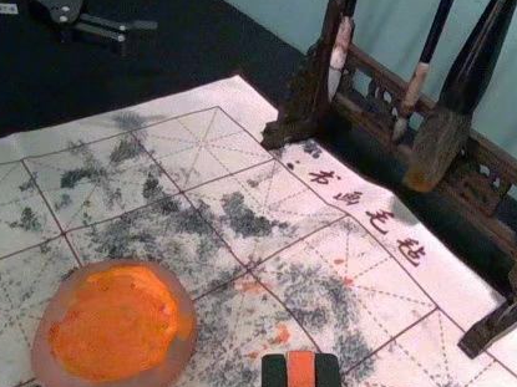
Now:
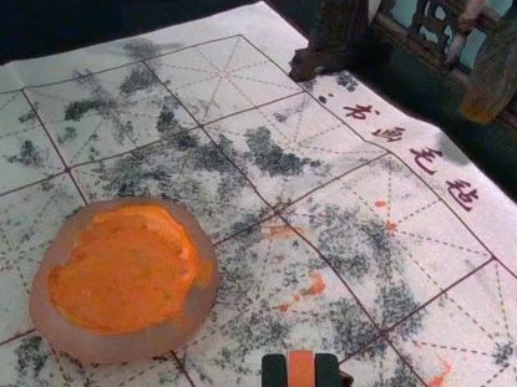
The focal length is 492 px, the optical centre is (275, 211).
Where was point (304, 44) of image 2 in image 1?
[274, 115]
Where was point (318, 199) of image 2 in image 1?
[284, 258]
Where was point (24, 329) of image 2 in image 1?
[25, 378]
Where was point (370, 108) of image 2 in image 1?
[332, 174]
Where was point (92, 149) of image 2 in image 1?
[85, 215]
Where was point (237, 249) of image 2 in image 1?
[213, 304]
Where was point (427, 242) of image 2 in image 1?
[380, 294]
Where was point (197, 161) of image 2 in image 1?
[178, 224]
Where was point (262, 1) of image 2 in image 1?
[237, 76]
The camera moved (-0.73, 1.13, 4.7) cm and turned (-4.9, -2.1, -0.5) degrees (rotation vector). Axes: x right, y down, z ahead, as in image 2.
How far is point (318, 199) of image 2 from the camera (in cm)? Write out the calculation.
Match in image 1: (284, 258)
Lens distortion: small
Corrected for the turn = (284, 258) rotated by (4.9, 2.1, 0.5) degrees = (302, 216)
Parallax in y = 216 - 199 = 17 px
Pixels from centre = 216 - 211 = 5 px
Depth = (focal length * move down - pixels from centre * move ahead) / parallax = (492 * 1.13 - 5 * 4.7) / 17 = (555.96 - 23.5) / 17 = 532.46 / 17 = 31.3 cm
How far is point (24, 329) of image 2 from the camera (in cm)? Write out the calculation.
Match in image 1: (25, 378)
Lens distortion: small
Corrected for the turn = (25, 378) rotated by (4.9, 2.1, 0.5) degrees = (52, 328)
Parallax in x = 52 - 24 = 28 px
Pixels from centre = 52 - 275 = -223 px
Depth = (focal length * move right - pixels from centre * move ahead) / parallax = (492 * (-0.73) - (-223) * 4.7) / 28 = (-359.16 - (-1048.1)) / 28 = 688.94 / 28 = 24.6 cm
